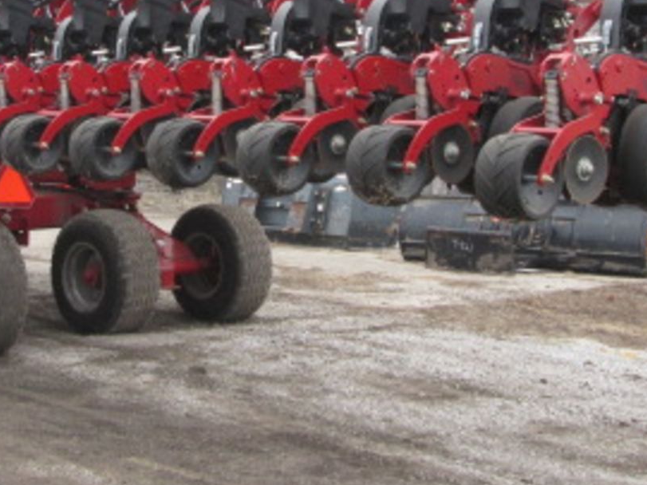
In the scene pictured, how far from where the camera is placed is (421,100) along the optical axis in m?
5.60

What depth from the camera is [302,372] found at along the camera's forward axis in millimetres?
8278

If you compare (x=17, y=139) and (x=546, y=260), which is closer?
(x=17, y=139)

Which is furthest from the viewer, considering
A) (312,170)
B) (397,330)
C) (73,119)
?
(397,330)

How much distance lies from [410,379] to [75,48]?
2995 mm

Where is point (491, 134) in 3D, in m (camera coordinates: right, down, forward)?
(0.75, -0.49, 5.75)

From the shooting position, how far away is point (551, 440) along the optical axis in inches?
264

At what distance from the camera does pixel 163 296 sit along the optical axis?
1116cm

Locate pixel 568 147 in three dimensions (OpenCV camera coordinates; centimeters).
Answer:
(99, -39, 520)

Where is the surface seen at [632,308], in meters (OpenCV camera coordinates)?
(2.81, 0.58, 11.90)

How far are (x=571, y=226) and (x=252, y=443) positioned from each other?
888 cm

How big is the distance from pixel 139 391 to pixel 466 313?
14.0 ft

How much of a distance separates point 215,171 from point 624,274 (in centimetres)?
862

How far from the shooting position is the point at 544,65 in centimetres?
535

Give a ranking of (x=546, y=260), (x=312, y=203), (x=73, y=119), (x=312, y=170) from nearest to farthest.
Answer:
(x=312, y=170), (x=73, y=119), (x=546, y=260), (x=312, y=203)

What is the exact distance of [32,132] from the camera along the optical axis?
745 cm

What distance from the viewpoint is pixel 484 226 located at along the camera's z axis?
48.4 ft

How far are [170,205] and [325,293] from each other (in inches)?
422

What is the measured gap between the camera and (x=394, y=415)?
7.12 meters

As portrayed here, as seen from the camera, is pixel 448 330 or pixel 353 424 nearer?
pixel 353 424

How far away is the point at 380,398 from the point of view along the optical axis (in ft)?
24.8

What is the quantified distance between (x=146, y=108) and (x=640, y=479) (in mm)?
3181

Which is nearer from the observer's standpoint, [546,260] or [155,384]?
[155,384]
